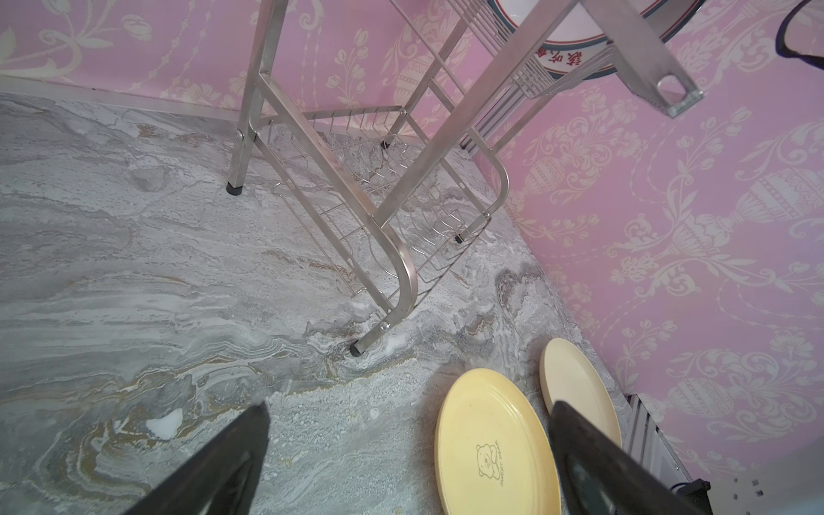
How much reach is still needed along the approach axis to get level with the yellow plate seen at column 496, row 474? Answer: 14 centimetres
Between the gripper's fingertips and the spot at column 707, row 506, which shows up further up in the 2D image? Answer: The gripper's fingertips
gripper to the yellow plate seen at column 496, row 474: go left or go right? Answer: Right
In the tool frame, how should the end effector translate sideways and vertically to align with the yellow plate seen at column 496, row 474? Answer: 11 centimetres to the right, then 30 centimetres down
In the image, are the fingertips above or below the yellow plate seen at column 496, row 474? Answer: Above
